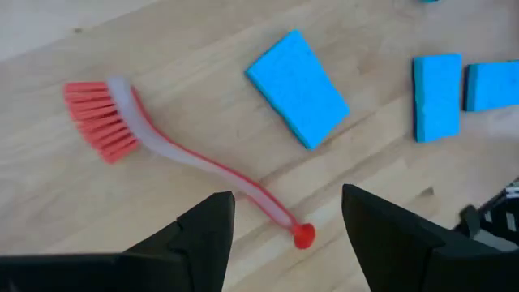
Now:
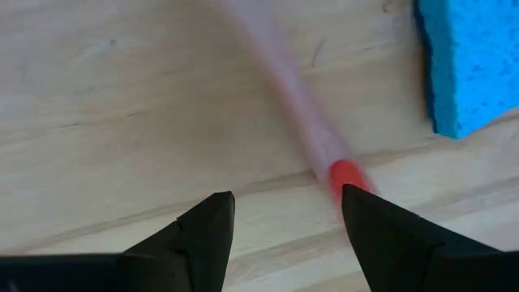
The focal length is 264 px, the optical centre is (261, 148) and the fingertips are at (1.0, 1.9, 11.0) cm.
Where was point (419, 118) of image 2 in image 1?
[296, 144]
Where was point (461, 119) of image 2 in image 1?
[307, 139]
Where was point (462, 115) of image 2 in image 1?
[308, 137]
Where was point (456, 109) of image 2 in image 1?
[302, 135]
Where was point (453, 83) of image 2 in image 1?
[292, 122]
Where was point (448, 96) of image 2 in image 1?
[298, 132]
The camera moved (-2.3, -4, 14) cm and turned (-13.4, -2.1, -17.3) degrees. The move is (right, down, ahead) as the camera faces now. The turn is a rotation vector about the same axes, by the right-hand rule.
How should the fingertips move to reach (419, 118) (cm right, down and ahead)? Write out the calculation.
Same point in image 1: (296, 144)
Lens distortion: small
Corrected for the turn = (296, 144) rotated by (13.4, 2.1, 17.3) degrees = (316, 94)
Parallax in x = 316 − 419 = -103 px
Pixels from centre = 316 − 261 = 55 px
Depth = (focal length × move right − pixels from centre × move ahead) / parallax = (264 × (-2.3) − 55 × 14) / (-103) = (-607.2 − 770) / (-103) = -1377.2 / (-103) = 13.4 cm
Right of the camera = (x − centre x) × depth / focal length = (419 − 261) × 13.4 / 264 = 8.0 cm
Down from the camera = (y − centre y) × depth / focal length = (118 − 148) × 13.4 / 264 = -1.5 cm
From the fingertips = (right, down, depth) − fingertips = (8.0, -1.5, 13.4) − (1.0, 1.9, 11.0) = (7.0, -3.4, 2.4) cm
Between the fingers? no
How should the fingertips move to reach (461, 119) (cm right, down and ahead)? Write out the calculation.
Same point in image 1: (307, 139)
Lens distortion: small
Corrected for the turn = (307, 139) rotated by (13.4, 2.1, 17.3) degrees = (329, 93)
Parallax in x = 329 − 461 = -132 px
Pixels from centre = 329 − 261 = 68 px
Depth = (focal length × move right − pixels from centre × move ahead) / parallax = (264 × (-2.3) − 68 × 14) / (-132) = (-607.2 − 952) / (-132) = -1559.2 / (-132) = 11.8 cm
Right of the camera ≈ 9.1 cm
Down from the camera ≈ -1.3 cm
From the fingertips = (right, down, depth) − fingertips = (9.1, -1.3, 11.8) − (1.0, 1.9, 11.0) = (8.1, -3.2, 0.8) cm
Between the fingers? no
